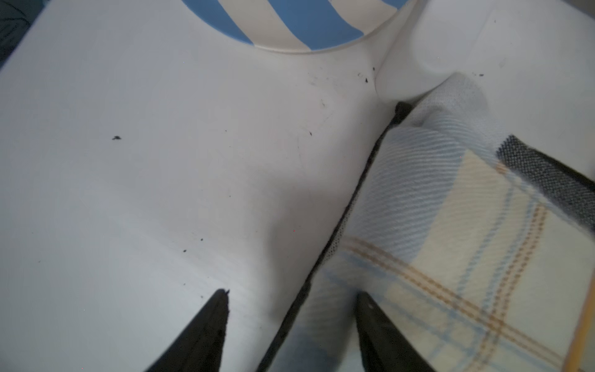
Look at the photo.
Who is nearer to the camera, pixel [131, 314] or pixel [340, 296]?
pixel [340, 296]

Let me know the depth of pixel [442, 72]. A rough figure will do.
4 in

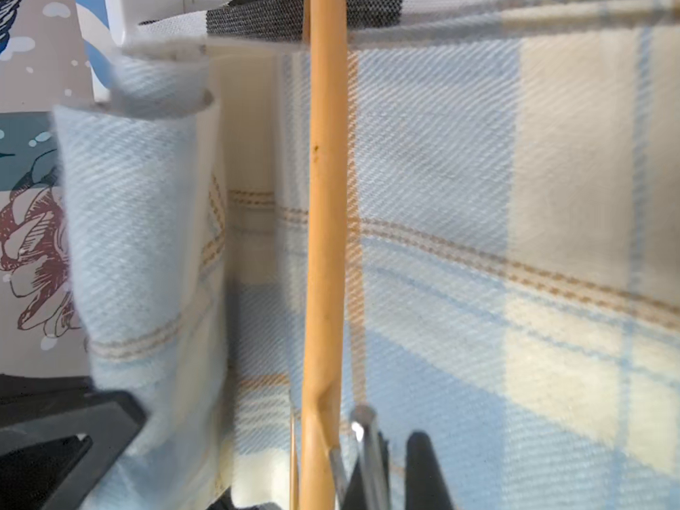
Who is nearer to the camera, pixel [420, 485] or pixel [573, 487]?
pixel [420, 485]

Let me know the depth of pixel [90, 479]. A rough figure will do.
7 in

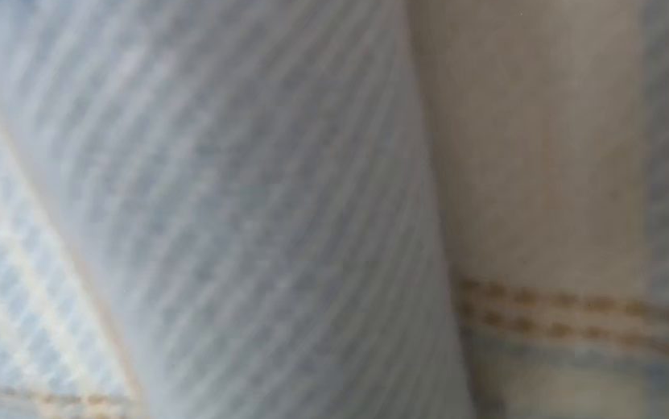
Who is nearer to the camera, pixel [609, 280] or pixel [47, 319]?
pixel [609, 280]

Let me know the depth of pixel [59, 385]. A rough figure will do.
4 in

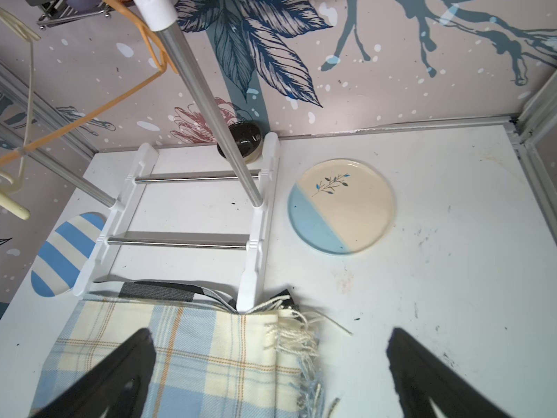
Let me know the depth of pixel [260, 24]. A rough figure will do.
18 in

